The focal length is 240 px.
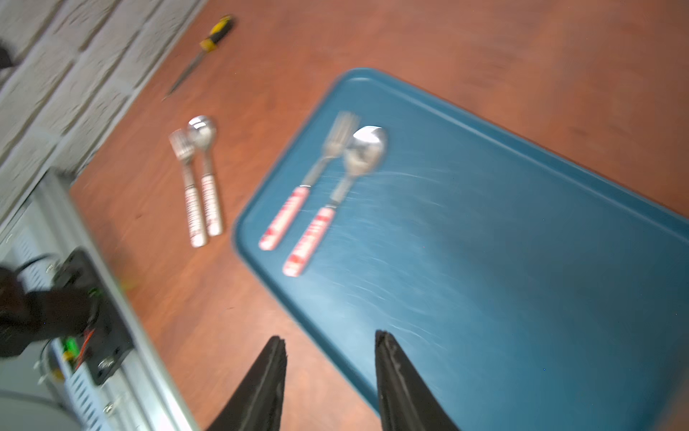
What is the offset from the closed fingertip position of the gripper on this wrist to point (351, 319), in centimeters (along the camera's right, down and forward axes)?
(1.8, 5.3, 15.3)

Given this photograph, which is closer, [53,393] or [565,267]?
[565,267]

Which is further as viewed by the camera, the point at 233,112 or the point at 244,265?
the point at 233,112

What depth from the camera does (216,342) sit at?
0.287m

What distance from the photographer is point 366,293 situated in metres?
0.248

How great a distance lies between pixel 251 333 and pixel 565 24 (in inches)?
18.39

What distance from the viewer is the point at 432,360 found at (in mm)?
220

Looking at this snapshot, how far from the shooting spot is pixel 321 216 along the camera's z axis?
279 millimetres

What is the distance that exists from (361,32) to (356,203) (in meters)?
0.228

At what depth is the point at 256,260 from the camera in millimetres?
293

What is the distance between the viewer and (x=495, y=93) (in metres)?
0.261

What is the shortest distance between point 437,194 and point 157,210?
0.389 metres

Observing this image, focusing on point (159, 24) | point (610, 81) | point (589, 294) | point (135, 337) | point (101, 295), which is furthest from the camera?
point (159, 24)

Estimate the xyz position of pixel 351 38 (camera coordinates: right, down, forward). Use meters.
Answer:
(0.026, -0.223, 0.332)

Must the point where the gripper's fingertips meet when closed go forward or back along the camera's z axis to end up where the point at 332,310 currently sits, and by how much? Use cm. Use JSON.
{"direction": "forward", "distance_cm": 16.0}

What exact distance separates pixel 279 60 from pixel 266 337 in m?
0.355

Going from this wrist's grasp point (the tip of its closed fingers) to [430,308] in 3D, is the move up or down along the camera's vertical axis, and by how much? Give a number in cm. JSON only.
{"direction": "down", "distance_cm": 3.5}

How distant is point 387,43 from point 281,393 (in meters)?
0.361

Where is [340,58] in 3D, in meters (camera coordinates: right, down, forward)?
(0.009, -0.196, 0.330)

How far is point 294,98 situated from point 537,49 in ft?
0.936

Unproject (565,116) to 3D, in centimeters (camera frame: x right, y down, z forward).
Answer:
(22.9, -8.7, 23.7)

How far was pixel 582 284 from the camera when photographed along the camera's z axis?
7.95 inches

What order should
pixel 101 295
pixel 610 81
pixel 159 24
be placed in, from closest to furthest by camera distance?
pixel 610 81 < pixel 101 295 < pixel 159 24

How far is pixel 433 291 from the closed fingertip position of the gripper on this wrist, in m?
0.168

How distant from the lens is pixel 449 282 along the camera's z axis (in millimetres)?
229

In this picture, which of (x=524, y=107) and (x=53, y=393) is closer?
(x=524, y=107)

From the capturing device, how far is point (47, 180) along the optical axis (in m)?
0.473
